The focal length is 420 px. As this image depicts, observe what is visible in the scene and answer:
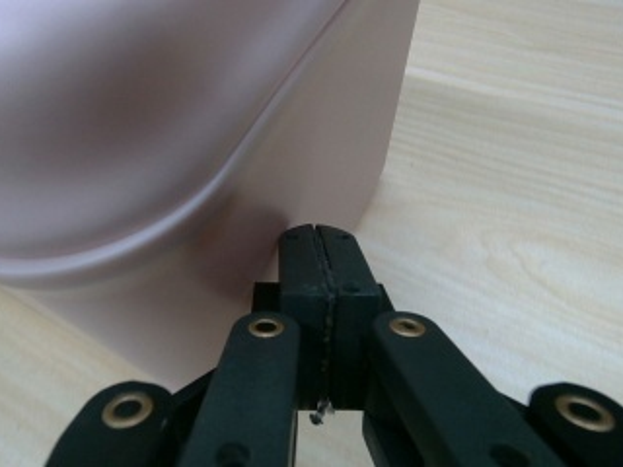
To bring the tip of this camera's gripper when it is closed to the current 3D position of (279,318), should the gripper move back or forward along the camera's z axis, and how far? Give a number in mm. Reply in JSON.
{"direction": "back", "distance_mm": 38}

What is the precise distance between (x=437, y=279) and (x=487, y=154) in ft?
0.271

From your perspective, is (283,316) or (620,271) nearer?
(283,316)

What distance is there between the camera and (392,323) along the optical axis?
0.244ft

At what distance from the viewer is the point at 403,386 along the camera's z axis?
61 mm

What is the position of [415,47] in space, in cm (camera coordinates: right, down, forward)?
(6.8, -12.3, 28.4)

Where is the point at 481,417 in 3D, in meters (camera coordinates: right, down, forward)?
(0.021, 0.022, 0.053)

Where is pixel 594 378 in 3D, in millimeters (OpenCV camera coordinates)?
(106, 55, 167)

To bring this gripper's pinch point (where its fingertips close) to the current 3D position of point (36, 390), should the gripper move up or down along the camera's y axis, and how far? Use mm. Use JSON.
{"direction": "down", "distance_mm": 55}

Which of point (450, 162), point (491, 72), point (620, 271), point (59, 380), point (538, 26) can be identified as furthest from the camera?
point (538, 26)

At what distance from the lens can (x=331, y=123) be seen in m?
0.104

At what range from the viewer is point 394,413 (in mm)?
69

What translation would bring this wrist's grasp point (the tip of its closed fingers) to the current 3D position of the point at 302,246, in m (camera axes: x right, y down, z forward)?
(-0.001, -0.005, -0.014)

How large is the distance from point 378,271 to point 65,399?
140 mm

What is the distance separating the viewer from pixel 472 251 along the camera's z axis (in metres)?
0.198

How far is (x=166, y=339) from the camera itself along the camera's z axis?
10.8 cm

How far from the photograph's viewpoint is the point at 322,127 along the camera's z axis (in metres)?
0.098

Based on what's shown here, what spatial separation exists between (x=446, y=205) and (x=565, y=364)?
0.083 m

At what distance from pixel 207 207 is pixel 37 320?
151mm

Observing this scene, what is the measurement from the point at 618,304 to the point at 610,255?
2.4 centimetres

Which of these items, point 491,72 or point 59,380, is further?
point 491,72

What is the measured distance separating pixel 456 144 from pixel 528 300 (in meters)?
0.092

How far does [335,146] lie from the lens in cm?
12.0

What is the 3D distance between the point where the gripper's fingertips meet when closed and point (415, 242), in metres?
0.100

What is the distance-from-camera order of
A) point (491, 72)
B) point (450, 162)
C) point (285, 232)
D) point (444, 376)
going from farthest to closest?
1. point (491, 72)
2. point (450, 162)
3. point (285, 232)
4. point (444, 376)

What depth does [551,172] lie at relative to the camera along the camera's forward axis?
0.224 meters
